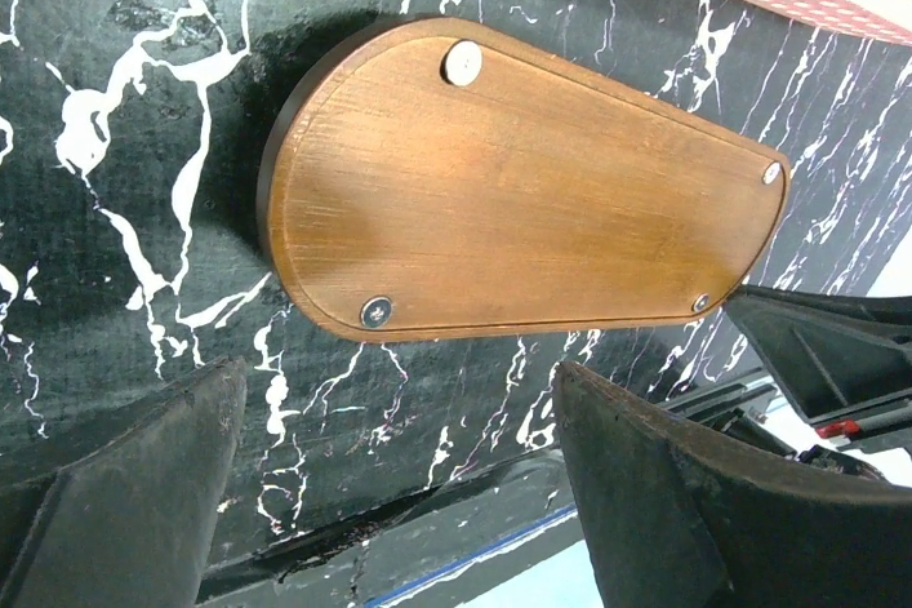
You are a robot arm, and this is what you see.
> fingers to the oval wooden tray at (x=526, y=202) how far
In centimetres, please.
8 cm
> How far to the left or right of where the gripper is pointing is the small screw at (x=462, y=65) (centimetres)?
2 cm right
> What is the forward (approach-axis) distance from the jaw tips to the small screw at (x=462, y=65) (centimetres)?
7 cm
